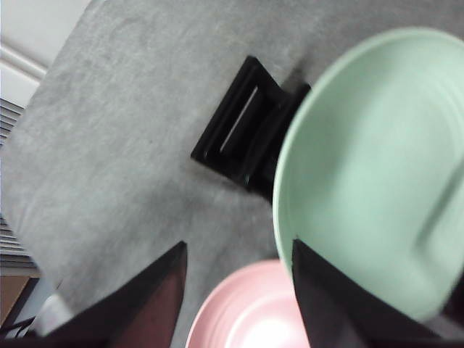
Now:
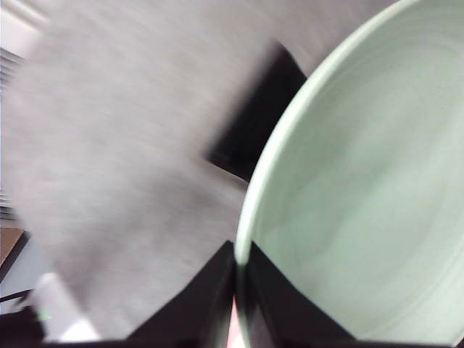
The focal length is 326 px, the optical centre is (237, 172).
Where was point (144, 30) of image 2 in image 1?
[135, 63]
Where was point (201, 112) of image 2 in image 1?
[188, 126]
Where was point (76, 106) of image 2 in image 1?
[74, 136]
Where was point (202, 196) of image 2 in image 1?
[194, 200]
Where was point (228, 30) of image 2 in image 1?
[208, 55]
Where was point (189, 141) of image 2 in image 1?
[179, 153]
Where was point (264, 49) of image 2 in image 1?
[241, 66]
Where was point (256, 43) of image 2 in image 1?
[233, 62]
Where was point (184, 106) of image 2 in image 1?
[173, 123]
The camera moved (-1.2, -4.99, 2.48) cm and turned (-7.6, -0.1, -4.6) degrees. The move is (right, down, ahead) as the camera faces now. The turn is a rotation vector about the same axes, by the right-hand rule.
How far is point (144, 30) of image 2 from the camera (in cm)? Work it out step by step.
Same point in image 1: (135, 63)
Lens distortion: small
Corrected for the turn = (135, 63) rotated by (7.6, 0.1, 4.6) degrees = (141, 4)
Shift in y = 4 - 30 = -26 px
Pixels from centre = 4 - 172 = -168 px
Depth = (focal length × move down - pixels from centre × move ahead) / shift = (326 × (-4.99) - (-168) × 2.48) / (-26) = (-1626.74 - (-416.64)) / (-26) = -1210.1 / (-26) = 46.5 cm
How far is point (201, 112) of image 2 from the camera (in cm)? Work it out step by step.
Same point in image 1: (188, 126)
Lens distortion: small
Corrected for the turn = (188, 126) rotated by (7.6, 0.1, 4.6) degrees = (193, 77)
Shift in y = 77 - 112 = -35 px
Pixels from centre = 77 - 172 = -95 px
Depth = (focal length × move down - pixels from centre × move ahead) / shift = (326 × (-4.99) - (-95) × 2.48) / (-35) = (-1626.74 - (-235.6)) / (-35) = -1391.14 / (-35) = 39.7 cm
